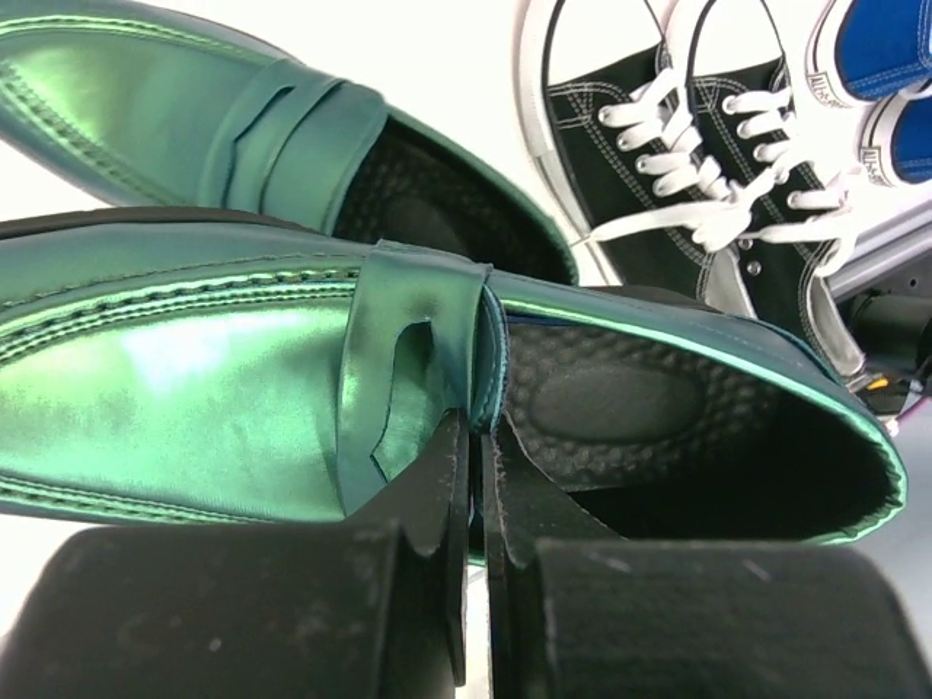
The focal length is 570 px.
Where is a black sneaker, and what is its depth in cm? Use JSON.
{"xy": [606, 120], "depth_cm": 30.4}
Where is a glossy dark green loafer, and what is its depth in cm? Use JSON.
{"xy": [150, 105], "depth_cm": 23.1}
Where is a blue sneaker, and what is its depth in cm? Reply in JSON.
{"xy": [868, 51], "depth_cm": 35.4}
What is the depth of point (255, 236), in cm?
14.1
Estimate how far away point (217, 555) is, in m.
0.033
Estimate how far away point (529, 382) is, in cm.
18.5
